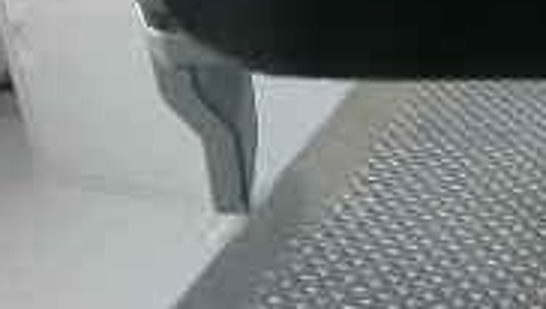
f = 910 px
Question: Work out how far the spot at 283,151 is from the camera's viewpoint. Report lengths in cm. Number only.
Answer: 180

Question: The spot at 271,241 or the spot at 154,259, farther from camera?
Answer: spot at 154,259

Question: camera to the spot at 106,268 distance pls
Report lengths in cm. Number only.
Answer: 182

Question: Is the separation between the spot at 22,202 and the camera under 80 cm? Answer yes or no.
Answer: no

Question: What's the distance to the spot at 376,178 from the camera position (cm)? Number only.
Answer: 76

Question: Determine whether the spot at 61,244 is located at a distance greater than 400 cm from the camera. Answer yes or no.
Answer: no

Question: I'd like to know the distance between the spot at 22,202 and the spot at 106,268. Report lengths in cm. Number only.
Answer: 34

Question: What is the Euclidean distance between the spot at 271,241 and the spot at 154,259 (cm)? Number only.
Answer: 117

